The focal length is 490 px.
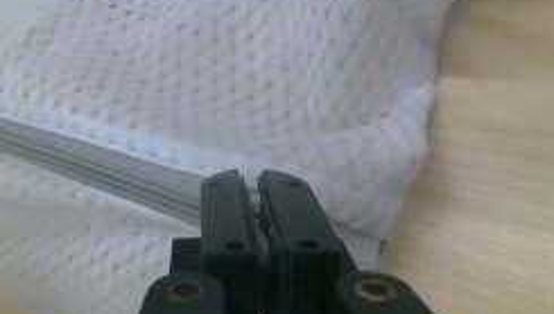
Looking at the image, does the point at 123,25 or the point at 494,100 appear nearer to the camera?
the point at 494,100

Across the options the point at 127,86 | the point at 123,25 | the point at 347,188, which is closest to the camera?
the point at 347,188

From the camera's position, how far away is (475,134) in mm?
147

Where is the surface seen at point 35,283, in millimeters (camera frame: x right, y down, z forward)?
(-89, 47, 168)

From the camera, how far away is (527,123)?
0.142m

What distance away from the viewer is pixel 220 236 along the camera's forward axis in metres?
0.081

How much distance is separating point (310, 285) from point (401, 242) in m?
0.072

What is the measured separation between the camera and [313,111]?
14.8 centimetres

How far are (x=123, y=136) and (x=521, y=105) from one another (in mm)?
112

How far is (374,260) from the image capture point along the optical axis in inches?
4.84

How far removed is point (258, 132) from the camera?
0.473 ft

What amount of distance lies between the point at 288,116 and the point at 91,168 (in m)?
0.063

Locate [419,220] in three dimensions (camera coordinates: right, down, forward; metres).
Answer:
(0.039, 0.018, 0.143)

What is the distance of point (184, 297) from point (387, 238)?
0.074 metres

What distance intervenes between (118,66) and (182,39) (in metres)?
0.026

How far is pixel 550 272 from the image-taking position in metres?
0.129

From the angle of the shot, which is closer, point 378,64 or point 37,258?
point 378,64

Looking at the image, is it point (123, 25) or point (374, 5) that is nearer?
point (374, 5)

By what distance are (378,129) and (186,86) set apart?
68mm

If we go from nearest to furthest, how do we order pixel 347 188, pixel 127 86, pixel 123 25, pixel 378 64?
1. pixel 347 188
2. pixel 378 64
3. pixel 127 86
4. pixel 123 25

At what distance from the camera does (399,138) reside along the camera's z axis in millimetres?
135

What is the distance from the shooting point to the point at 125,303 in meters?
0.151

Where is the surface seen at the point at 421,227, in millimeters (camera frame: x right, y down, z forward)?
(40, 20, 143)
